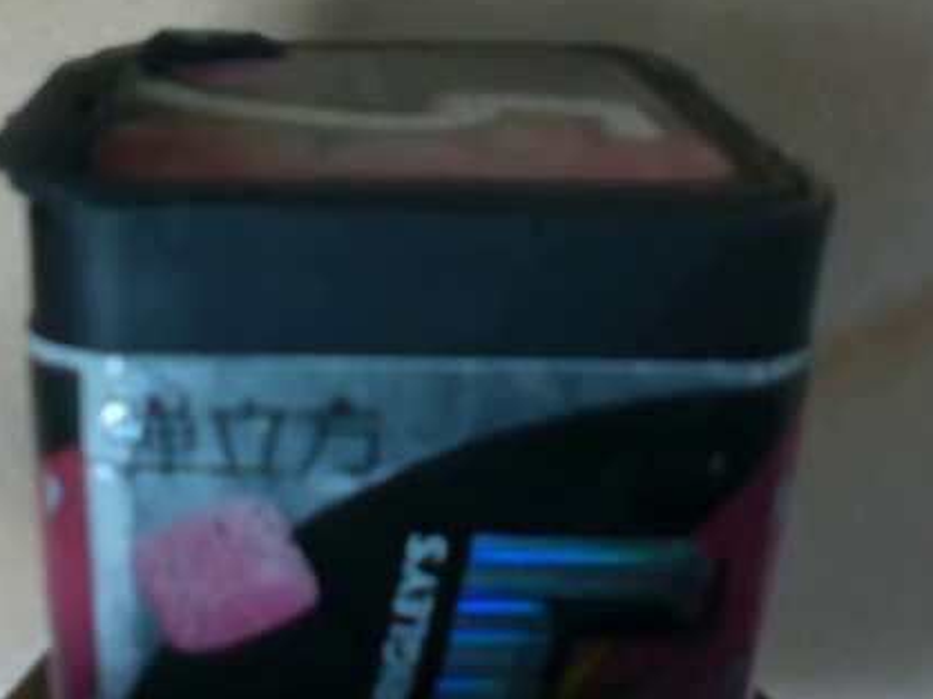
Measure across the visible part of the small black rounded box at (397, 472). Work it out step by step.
Real size ≈ 3.9 cm
Endpoints: (41, 472), (786, 472)
Apparent size = 786 - 41 = 745 px
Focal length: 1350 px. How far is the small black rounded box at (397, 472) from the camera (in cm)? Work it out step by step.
Distance = focal length · real size / apparent size = 1350 · 3.9 / 745 = 7.1 cm
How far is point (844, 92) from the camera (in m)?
0.128
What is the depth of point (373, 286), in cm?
6.6
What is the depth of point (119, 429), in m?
0.069
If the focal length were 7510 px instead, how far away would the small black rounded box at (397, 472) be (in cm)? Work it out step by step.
Distance = focal length · real size / apparent size = 7510 · 3.9 / 745 = 39.3 cm
